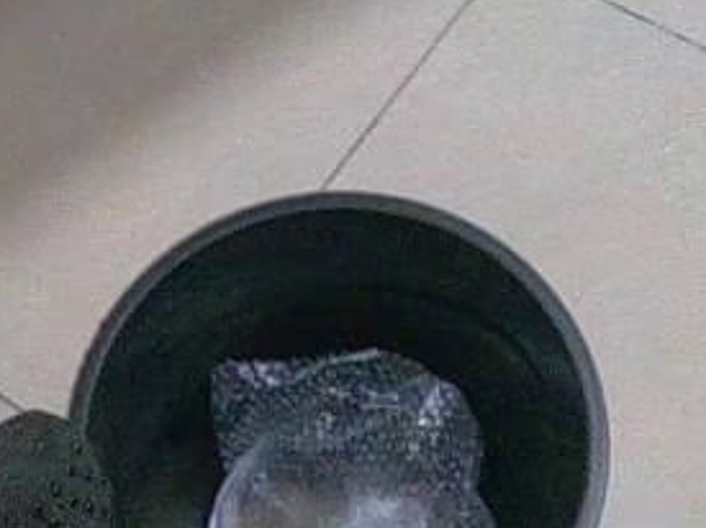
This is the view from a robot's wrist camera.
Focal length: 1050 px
What's the as-the-crow-flies distance from the crumpled plastic trash near <353, 516> to the point at <232, 285> (centimeters)? Answer: 18.9
From the camera, how far is the crumpled plastic trash near <353, 516> (centimeters)? Answer: 65.7
What is the distance between the camera and the black bin near <555, 401> (centimeters)? Answer: 51.0
From where this photo was taken, how far away is the point at <268, 508> (centimeters)? Answer: 66.2
Please report the distance between the lens and the point at <250, 157>. Use centimeters. Answer: 82.2
distance from camera to the point at <381, 26> (centimeters)? Answer: 87.1
Tell me how far into the scene the point at <525, 437> sits, measured from the camera. Use centimeters. Answer: 55.0
